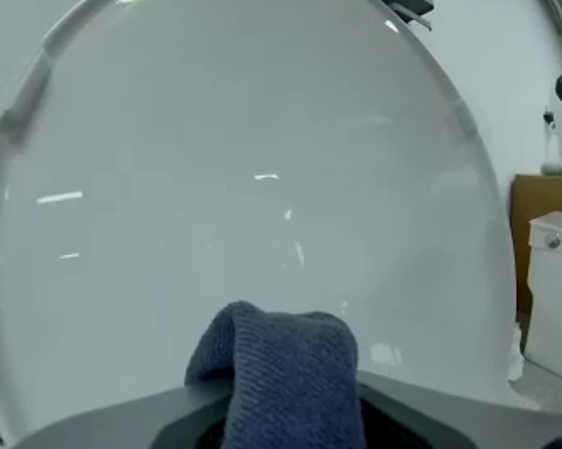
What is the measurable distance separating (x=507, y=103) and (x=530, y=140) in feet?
1.35

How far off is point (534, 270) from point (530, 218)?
0.41 m

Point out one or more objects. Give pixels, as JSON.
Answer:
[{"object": "cloth", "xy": [284, 412]}]

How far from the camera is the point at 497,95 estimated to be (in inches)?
31.52

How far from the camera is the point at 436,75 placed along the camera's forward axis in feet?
0.61

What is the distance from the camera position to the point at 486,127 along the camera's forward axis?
0.76 m

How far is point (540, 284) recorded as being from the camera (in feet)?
1.83

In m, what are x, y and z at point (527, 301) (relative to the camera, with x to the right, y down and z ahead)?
(1.138, 0.337, 0.837)

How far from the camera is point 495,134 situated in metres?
0.80

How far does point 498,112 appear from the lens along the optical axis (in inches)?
31.91

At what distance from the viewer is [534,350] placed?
0.57 meters

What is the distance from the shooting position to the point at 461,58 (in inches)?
26.46

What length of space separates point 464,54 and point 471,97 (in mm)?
158

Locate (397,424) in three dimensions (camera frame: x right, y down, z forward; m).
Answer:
(0.032, 0.056, 0.054)
